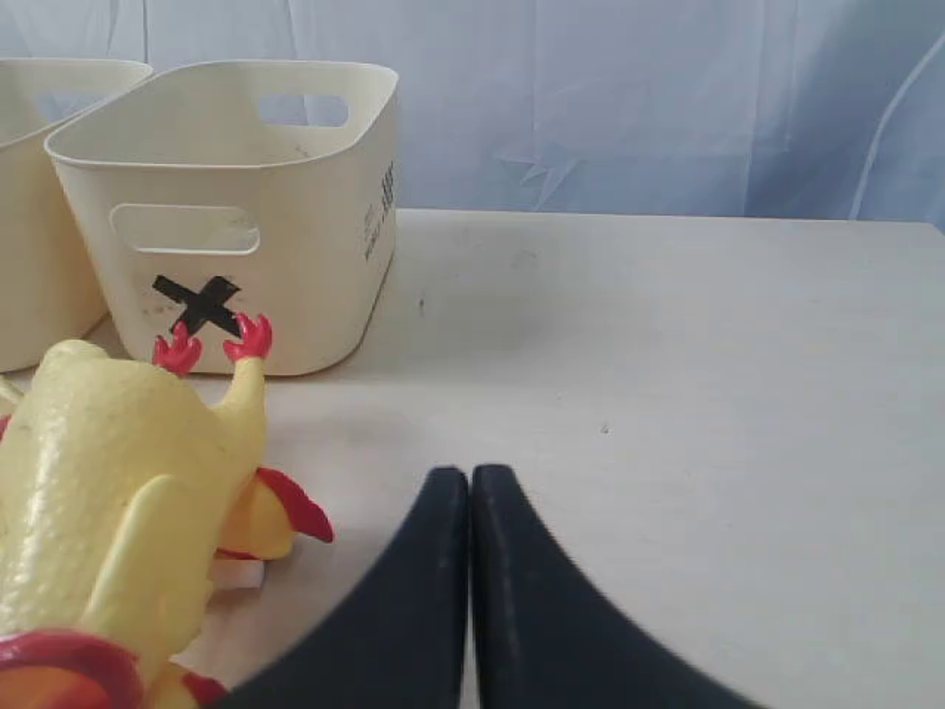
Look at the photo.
How much reach is still needed along the approach axis to get level with the large yellow rubber chicken? Round it.

0.10 m.

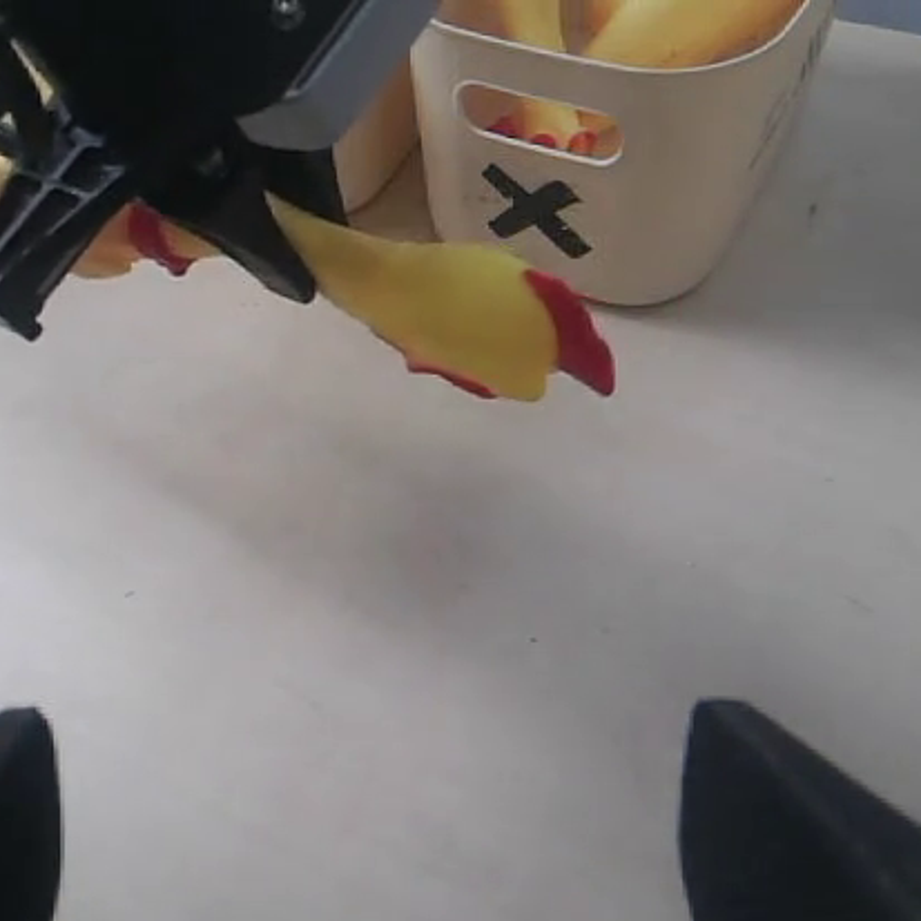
How much reach is still needed along the approach axis to get level with the large yellow rubber chicken at (x=471, y=317)? Round it.

0.20 m.

